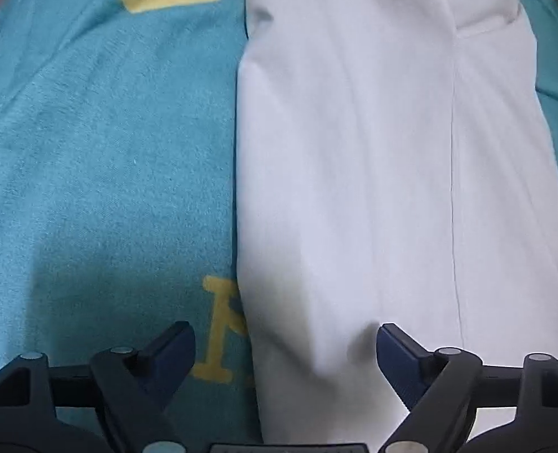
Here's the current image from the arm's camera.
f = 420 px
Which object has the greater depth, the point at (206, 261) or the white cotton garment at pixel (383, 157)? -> The white cotton garment at pixel (383, 157)
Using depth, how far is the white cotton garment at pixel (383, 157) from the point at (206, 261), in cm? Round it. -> 10 centimetres
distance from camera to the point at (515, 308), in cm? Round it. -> 21 centimetres
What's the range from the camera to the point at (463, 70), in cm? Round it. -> 24 centimetres
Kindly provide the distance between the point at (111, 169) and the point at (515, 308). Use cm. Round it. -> 23 centimetres
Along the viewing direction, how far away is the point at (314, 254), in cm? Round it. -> 17 centimetres
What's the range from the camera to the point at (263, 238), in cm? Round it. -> 17 centimetres
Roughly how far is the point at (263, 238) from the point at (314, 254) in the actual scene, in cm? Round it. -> 2 centimetres
